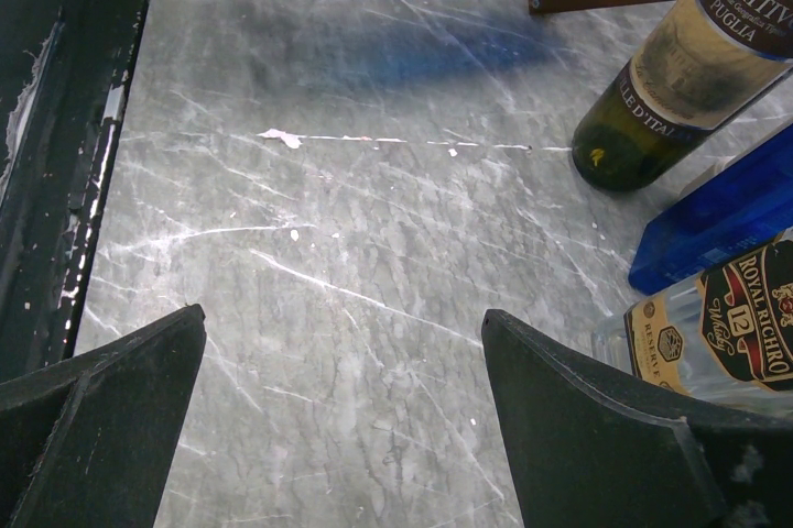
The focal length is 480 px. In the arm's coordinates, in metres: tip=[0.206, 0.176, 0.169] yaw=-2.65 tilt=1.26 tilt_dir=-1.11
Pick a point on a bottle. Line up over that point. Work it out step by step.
Bottle: pixel (725, 46)
Where the gripper would land: (325, 390)
Gap right in the picture ~ 0.200 m
Gap up in the picture ~ 0.161 m
Picture right, in the arm's axes = (cos(yaw), sin(yaw)) = (cos(-2.65), sin(-2.65)) = (-0.882, -0.472)
Picture up, in the arm's axes = (-sin(yaw), cos(yaw)) = (0.472, -0.882)
Move = gap right * picture right + gap up * picture up = 0.200 * (-0.882, -0.472) + 0.161 * (0.472, -0.882) = (-0.100, -0.236) m
Target = tip + move = (0.206, 0.176) + (-0.100, -0.236) = (0.106, -0.060) m
Length of the move = sqrt((-0.100)**2 + (-0.236)**2) = 0.256 m
Already lined up (within 0.02 m)? 0.256 >= 0.02, so no
